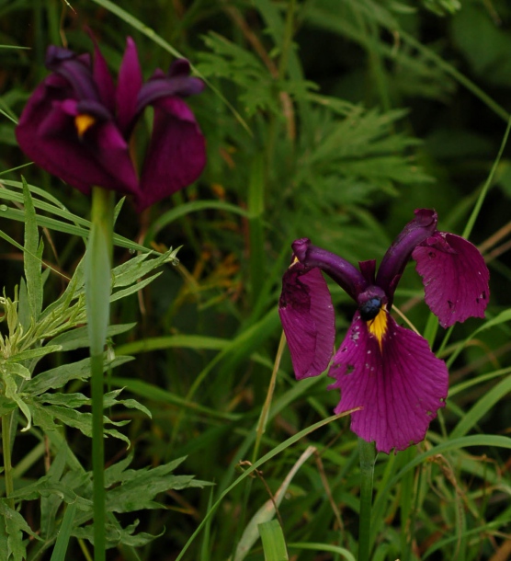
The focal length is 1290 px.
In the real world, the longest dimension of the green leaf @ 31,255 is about 72 mm.
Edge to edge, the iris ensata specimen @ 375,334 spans 116 mm.
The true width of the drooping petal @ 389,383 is 56 mm.
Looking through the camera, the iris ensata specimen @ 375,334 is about 628 mm away.
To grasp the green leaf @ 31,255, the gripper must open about 8 mm.
